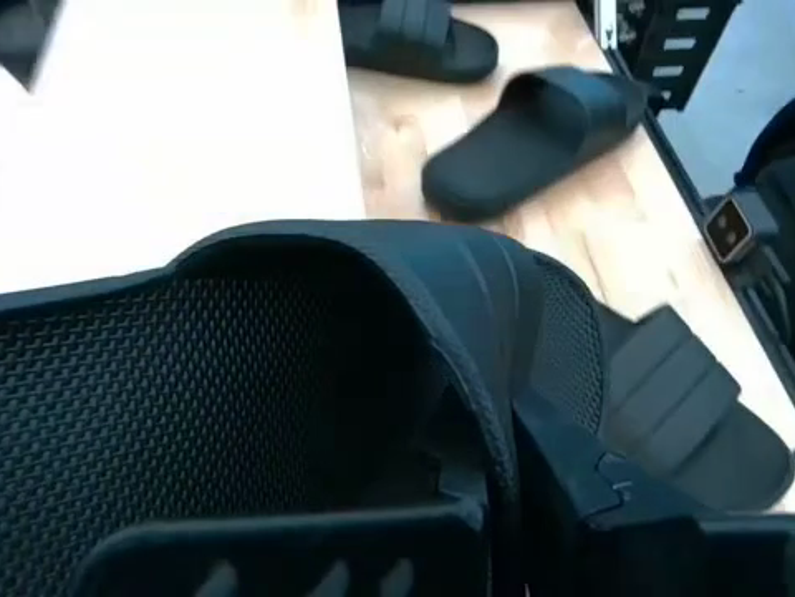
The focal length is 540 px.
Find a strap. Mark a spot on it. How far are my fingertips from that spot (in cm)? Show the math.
Where the fingertips would meet: pixel (494, 398), depth ≈ 11.0 cm
Strap: pixel (674, 390), depth ≈ 35.5 cm
Forward = object depth - fingertip depth = 35.5 - 11.0 = 24.5 cm
Right of the fingertips ≈ 14.3 cm
Down from the fingertips ≈ 3.8 cm
Distance = √(forward² + right² + down²) = √(24.5² + 14.3² + 3.8²) = 28.6 cm
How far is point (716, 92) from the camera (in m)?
1.891
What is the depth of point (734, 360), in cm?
41.9
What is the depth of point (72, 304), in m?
0.101
